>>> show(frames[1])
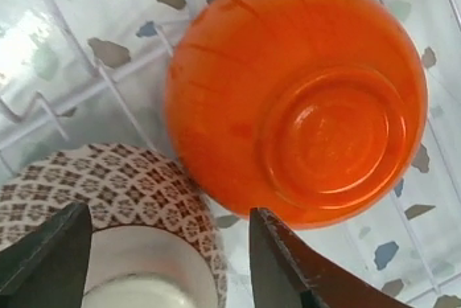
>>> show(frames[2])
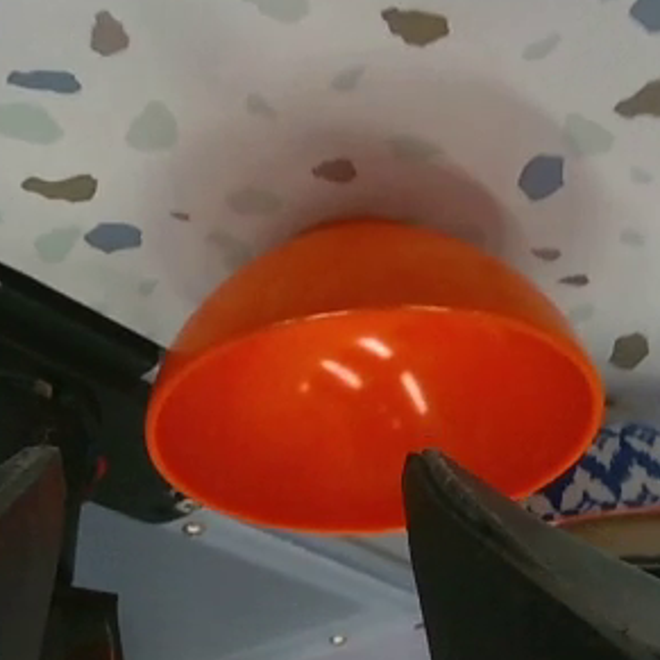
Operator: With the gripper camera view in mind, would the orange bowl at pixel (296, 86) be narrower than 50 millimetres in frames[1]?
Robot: No
